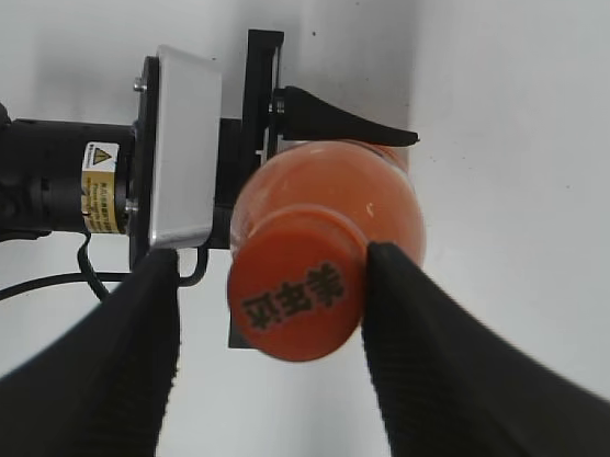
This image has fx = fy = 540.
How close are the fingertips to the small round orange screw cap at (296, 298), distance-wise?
13 mm
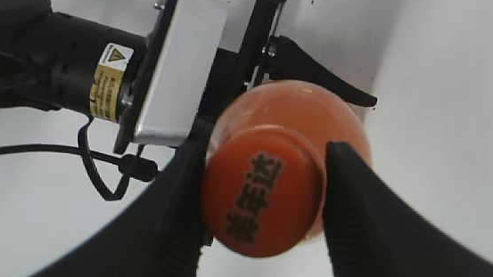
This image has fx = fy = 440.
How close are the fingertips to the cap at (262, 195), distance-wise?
16 mm
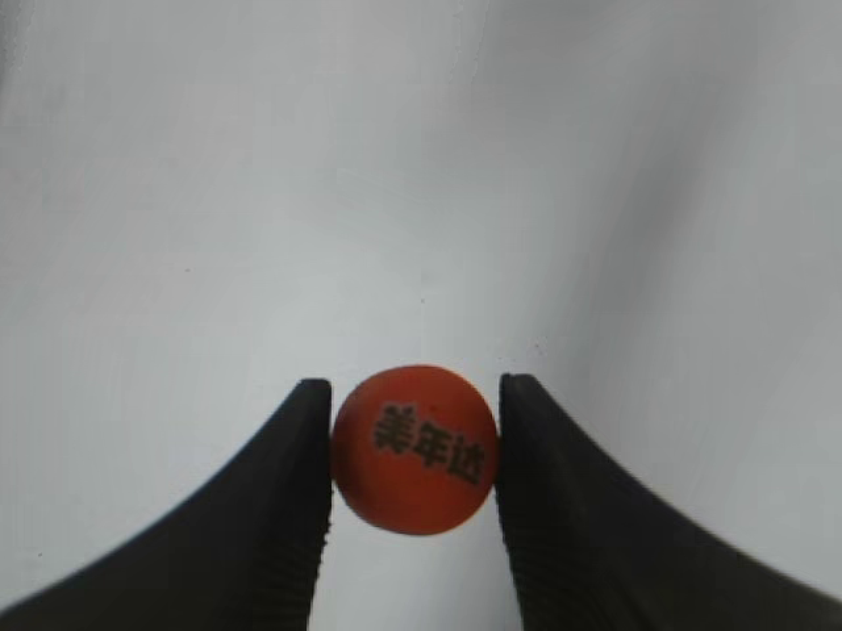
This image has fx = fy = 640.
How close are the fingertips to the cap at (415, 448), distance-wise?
17 mm
